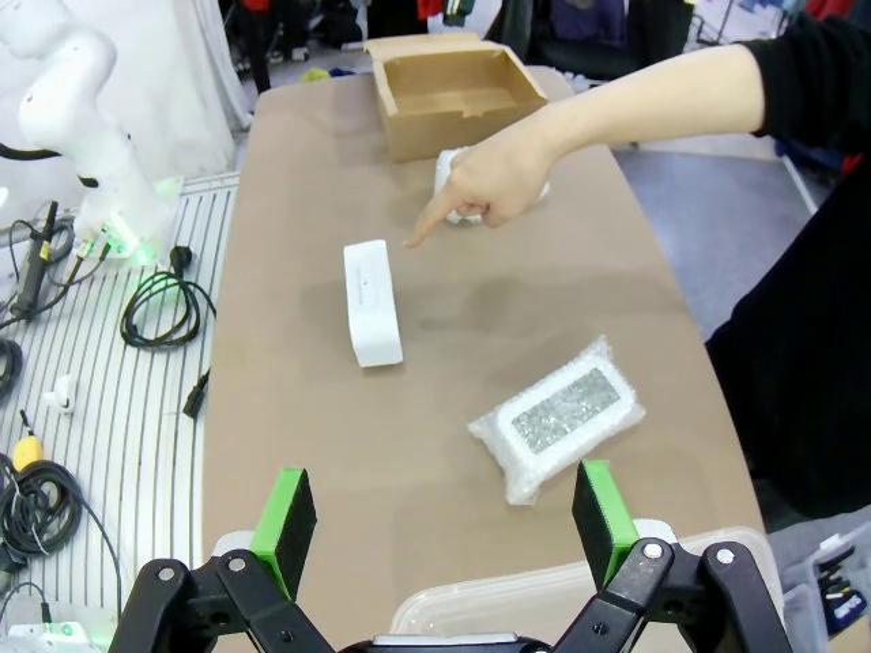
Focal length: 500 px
Is the width of the bare white rounded clock above 20mm?
a: Yes
b: No
=> a
I'm trying to tell which is farther from the camera, the open cardboard box or the bare white rounded clock.
a: the open cardboard box
b: the bare white rounded clock
=> a
How much is the distance from the label @ (557, 421) to the bare white rounded clock @ (370, 304)?
a: 420mm
b: 112mm
c: 217mm
d: 58mm
=> c
